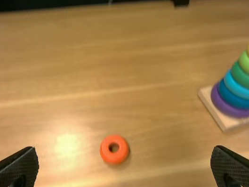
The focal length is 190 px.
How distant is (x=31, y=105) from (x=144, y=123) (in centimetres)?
21.6

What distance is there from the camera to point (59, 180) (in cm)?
26.5

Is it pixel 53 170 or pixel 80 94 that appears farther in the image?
pixel 80 94

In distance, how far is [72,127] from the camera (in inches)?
12.54

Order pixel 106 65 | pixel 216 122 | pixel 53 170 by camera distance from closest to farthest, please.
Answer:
pixel 53 170, pixel 216 122, pixel 106 65

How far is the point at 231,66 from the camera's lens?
41.1cm

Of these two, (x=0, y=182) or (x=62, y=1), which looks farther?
(x=62, y=1)

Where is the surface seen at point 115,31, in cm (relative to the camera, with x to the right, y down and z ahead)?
(-2.4, -16.6, 49.3)

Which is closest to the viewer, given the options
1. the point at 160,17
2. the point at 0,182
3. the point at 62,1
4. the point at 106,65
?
the point at 0,182

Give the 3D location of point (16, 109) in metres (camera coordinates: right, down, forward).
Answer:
(-0.203, 0.030, 0.341)

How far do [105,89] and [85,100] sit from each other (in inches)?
1.84

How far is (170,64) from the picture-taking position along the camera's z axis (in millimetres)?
415

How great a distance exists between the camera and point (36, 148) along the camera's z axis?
0.966 feet

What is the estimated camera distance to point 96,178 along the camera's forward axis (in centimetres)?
26.7

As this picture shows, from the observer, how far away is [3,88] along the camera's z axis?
373 mm

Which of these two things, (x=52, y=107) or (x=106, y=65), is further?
(x=106, y=65)

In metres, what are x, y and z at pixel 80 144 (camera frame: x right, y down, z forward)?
(-0.071, 0.084, 0.299)

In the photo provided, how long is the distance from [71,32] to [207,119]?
394 mm

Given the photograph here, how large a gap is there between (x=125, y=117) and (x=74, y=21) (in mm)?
345

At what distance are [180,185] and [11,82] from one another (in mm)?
375

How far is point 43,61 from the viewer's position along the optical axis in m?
0.423

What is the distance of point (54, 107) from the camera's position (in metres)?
0.344

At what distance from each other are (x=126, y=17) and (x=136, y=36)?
0.315ft
